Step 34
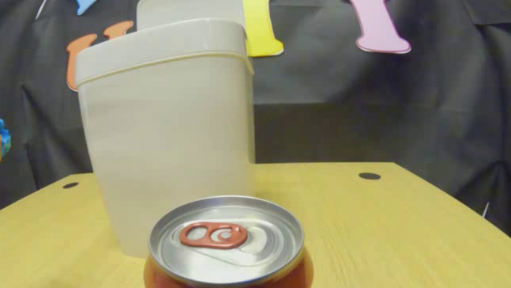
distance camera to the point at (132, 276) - 9in
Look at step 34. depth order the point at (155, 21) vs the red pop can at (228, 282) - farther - the point at (155, 21)
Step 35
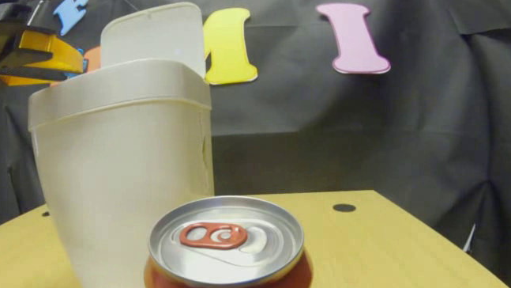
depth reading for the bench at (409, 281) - 10in
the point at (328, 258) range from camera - 13in
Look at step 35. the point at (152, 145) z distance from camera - 9in
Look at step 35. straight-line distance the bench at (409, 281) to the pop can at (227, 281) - 13in
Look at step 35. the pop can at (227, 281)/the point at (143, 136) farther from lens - the point at (143, 136)
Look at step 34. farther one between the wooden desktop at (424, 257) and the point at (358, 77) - the point at (358, 77)
